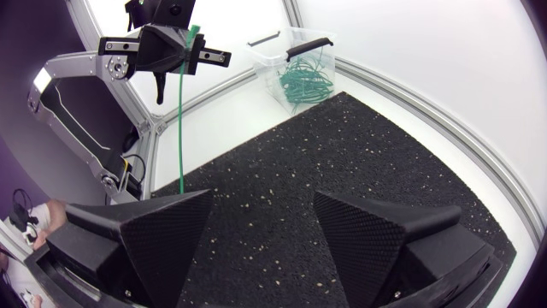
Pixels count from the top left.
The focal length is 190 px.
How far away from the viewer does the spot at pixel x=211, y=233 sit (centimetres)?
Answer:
31.7 centimetres
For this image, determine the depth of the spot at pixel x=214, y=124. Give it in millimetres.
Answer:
599 millimetres
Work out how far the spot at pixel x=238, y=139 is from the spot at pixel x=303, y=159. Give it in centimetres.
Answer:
19.9 centimetres
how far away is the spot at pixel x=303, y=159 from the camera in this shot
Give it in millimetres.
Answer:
371 millimetres
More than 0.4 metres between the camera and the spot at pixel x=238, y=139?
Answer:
yes
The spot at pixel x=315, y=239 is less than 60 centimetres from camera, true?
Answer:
yes
